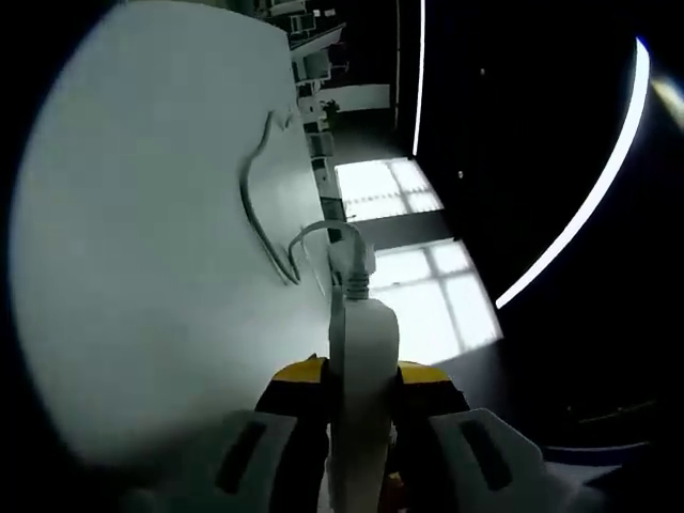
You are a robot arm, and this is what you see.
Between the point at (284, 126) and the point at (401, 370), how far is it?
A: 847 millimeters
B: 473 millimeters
B
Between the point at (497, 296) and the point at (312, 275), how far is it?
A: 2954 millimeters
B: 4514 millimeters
A
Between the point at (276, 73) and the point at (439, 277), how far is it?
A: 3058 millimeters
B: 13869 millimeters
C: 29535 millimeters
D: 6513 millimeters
A
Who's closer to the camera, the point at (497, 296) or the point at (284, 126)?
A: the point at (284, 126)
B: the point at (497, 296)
A
